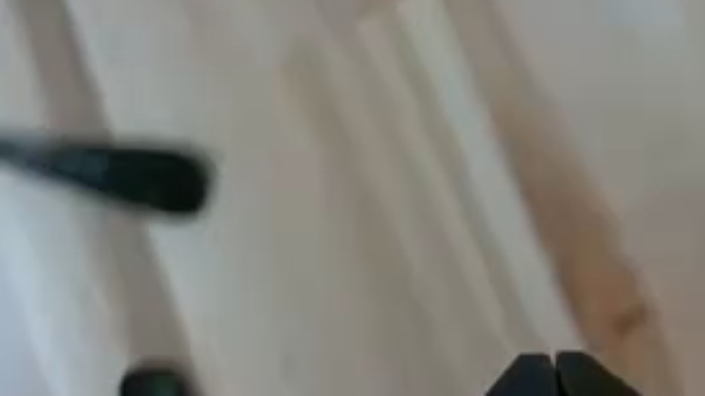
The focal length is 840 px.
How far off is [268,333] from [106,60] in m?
0.080

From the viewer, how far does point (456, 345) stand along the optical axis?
6.80 inches

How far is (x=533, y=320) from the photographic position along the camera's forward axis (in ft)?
0.543

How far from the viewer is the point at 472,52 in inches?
6.88

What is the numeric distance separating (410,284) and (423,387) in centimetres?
2.2

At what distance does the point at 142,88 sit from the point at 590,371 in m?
0.149

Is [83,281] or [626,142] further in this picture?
[83,281]

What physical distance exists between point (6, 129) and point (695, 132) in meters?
0.172

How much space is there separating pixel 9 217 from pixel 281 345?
86mm

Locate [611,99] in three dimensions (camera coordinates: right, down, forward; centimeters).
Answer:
(5.1, -2.0, 16.1)

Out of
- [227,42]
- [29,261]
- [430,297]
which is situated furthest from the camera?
[29,261]

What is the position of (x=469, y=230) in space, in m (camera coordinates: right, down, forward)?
(0.025, 0.007, 0.173)

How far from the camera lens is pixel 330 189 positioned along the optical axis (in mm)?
188

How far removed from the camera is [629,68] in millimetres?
160

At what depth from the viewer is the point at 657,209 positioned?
0.510 feet

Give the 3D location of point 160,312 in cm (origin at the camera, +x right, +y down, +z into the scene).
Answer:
(-4.5, 2.8, 20.7)

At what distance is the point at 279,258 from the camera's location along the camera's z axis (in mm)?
193

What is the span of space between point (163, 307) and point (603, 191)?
0.354ft

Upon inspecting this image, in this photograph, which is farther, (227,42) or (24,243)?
(24,243)

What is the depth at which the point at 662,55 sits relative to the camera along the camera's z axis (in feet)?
0.515

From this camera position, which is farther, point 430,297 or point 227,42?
point 227,42

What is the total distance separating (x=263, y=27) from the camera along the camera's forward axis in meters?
0.198

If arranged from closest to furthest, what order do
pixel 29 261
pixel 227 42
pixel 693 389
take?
pixel 693 389 < pixel 227 42 < pixel 29 261
